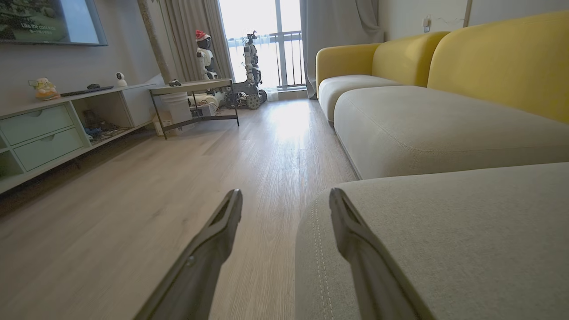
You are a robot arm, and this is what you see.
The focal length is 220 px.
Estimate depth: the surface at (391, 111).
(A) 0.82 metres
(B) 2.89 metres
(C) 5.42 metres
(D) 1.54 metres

A

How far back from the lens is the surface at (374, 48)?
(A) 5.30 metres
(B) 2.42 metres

B

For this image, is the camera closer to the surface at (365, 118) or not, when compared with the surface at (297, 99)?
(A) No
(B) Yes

B

